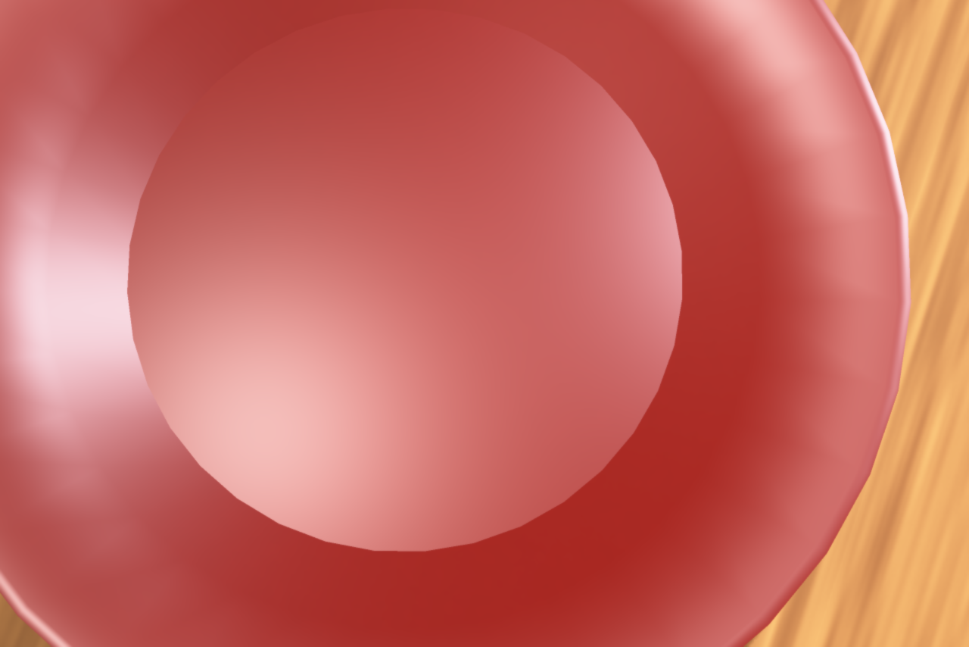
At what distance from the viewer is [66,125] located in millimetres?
369

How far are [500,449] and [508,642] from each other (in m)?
0.043

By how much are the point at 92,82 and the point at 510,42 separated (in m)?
0.096

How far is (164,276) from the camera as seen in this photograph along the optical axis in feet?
1.217

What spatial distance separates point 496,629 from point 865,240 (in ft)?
0.381

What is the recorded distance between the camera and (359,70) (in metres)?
0.380

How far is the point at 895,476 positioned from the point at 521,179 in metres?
0.108

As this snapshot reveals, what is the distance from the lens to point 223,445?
36.4 cm

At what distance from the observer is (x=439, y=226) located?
37.3cm

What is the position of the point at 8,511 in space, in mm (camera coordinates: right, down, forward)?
(-101, 40, 346)

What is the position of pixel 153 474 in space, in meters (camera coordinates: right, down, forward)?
(-0.073, 0.033, 0.359)

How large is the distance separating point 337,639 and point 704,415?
3.68 inches

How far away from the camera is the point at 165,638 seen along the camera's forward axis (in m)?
0.343

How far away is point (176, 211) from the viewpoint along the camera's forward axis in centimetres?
37.4

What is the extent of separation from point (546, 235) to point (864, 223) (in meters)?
0.071

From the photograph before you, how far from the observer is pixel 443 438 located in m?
0.364

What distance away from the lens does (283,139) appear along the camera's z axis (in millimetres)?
377

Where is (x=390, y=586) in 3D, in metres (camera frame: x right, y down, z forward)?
(-0.021, 0.057, 0.356)
